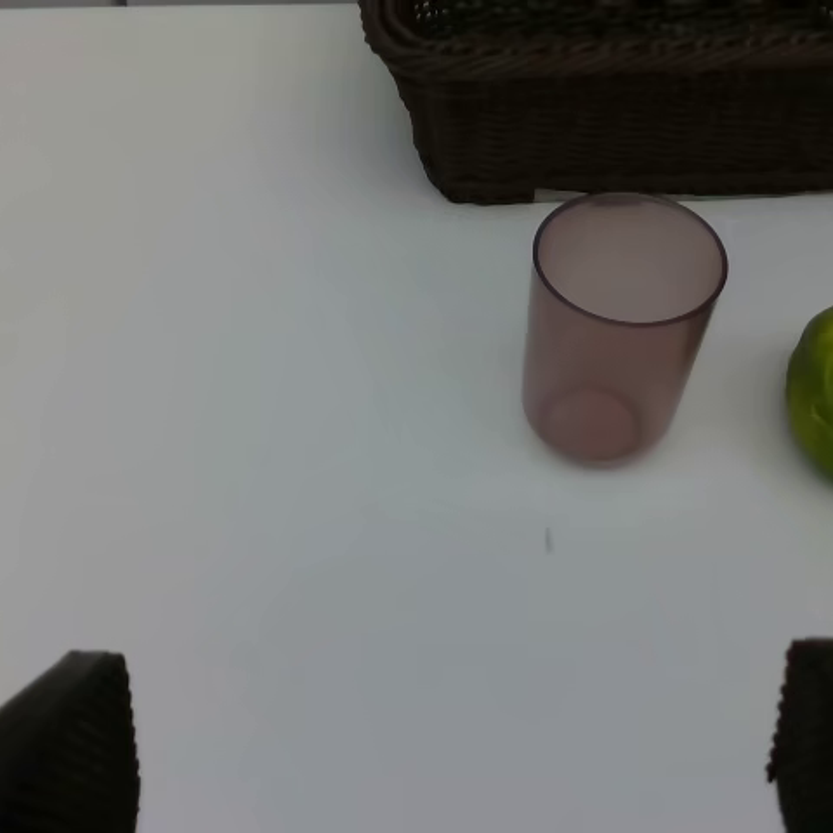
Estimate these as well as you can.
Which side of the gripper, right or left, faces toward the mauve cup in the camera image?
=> right
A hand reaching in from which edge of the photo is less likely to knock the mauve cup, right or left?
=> left
